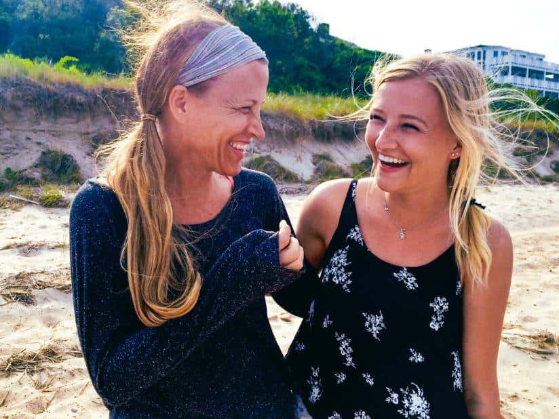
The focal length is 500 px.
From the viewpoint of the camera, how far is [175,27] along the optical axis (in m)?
1.78

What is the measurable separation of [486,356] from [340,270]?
66 cm

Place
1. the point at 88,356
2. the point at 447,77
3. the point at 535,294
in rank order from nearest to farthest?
the point at 88,356
the point at 447,77
the point at 535,294

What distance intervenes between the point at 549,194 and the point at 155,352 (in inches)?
542

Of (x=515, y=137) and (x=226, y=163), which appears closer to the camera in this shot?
(x=226, y=163)

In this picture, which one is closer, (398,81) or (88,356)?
(88,356)

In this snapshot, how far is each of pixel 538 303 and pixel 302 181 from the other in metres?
6.46

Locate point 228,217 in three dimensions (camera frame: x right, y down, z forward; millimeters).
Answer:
(-198, 30, 1930)

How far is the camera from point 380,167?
204 centimetres

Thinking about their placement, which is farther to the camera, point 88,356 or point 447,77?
point 447,77

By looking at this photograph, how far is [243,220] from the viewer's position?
6.44 feet

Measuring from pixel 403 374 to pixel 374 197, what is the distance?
2.50 ft

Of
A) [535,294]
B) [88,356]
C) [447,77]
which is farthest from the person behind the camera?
[535,294]

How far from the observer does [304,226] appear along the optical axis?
234cm

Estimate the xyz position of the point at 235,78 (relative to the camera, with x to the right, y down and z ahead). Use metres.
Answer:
(-0.15, -0.46, 1.74)

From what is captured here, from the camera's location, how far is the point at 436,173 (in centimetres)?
208

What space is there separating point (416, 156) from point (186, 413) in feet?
4.20

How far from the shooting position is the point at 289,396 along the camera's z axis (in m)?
2.01

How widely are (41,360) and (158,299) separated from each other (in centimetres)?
215

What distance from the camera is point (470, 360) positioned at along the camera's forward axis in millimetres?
2028

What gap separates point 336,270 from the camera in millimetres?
2066

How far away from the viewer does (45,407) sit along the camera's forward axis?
2.82 meters

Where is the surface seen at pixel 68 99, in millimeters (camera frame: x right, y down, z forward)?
(-4375, -2290, 10296)
